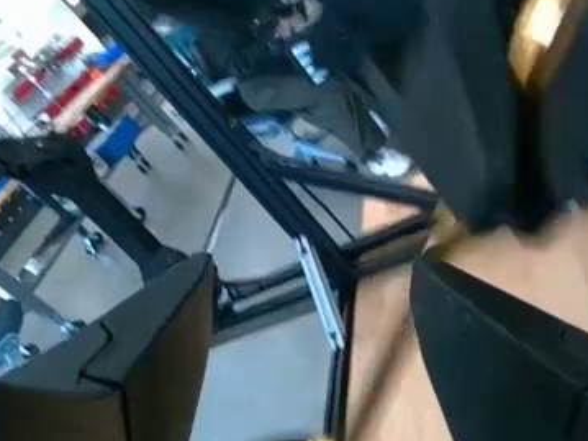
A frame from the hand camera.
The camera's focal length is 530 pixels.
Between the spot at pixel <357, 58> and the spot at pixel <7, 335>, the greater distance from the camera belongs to the spot at pixel <7, 335>.
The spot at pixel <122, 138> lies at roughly 468 cm from the camera.
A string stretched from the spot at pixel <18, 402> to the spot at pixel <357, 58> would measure 12 cm.
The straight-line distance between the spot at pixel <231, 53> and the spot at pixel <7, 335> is 203 cm.
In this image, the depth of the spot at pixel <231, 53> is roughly 220 cm.
